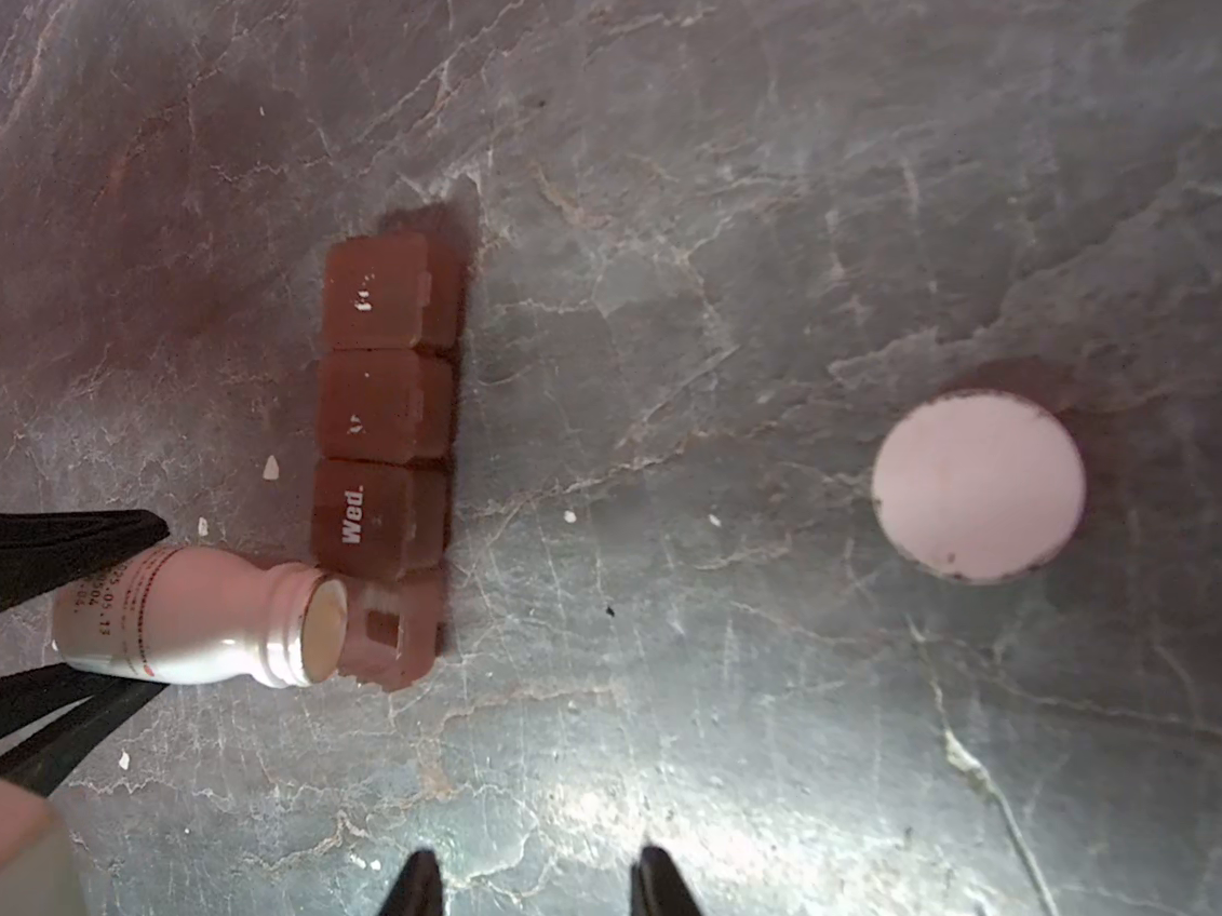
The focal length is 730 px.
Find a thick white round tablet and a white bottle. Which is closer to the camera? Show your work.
Thick white round tablet: pixel (981, 469), depth ≈ 12.7 cm
White bottle: pixel (182, 618), depth ≈ 18.2 cm
Comparison: 12.7 < 18.2
Answer: thick white round tablet
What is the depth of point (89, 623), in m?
0.19
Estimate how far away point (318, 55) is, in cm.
24.7
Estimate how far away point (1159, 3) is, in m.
0.12
